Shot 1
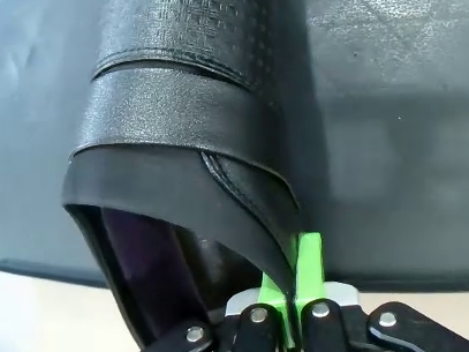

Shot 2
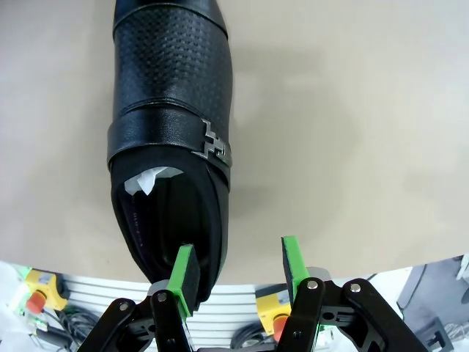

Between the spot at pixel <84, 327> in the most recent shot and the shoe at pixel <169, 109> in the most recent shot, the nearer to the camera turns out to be the shoe at pixel <169, 109> in the most recent shot.
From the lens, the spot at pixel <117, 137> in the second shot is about 13.7 centimetres away.
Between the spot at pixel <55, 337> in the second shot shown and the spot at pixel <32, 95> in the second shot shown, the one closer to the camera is the spot at pixel <32, 95> in the second shot shown.
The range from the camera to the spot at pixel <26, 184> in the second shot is 23.1 centimetres.
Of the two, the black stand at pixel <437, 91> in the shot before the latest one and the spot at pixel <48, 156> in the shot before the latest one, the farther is the spot at pixel <48, 156> in the shot before the latest one.
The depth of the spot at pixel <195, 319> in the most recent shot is 50.7 centimetres.
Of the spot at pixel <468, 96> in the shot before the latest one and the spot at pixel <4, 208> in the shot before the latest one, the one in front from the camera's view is the spot at pixel <468, 96> in the shot before the latest one.
